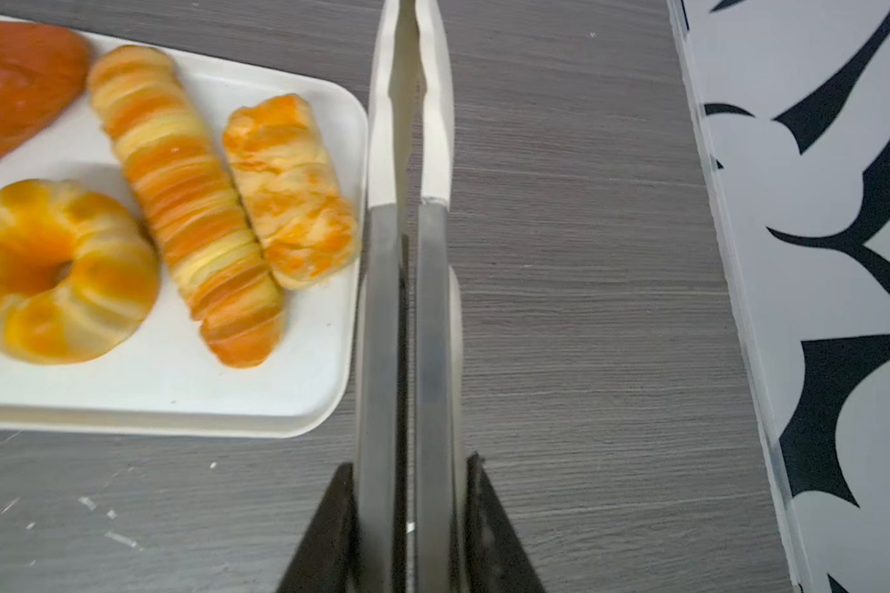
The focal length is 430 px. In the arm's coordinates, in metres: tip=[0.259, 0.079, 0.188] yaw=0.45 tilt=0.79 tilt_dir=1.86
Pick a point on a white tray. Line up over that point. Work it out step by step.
White tray: pixel (160, 387)
Where the gripper would land: (405, 486)
Offset right in the picture ≈ -0.112 m
Offset up in the picture ≈ 0.019 m
Picture right, in the arm's axes = (cos(yaw), sin(yaw)) = (cos(0.45), sin(0.45)) = (0.900, 0.435)
Picture up, in the arm's axes = (-sin(yaw), cos(yaw)) = (-0.435, 0.900)
Move = offset right · picture right + offset up · picture up = -0.112 · (0.900, 0.435) + 0.019 · (-0.435, 0.900) = (-0.109, -0.032) m
Target = tip + move = (0.259, 0.079) + (-0.109, -0.032) = (0.150, 0.047) m
Distance to move = √((-0.109)² + (-0.032)²) = 0.114 m
Lined up before moving (within 0.02 m)? 0.114 ≥ 0.02, so no
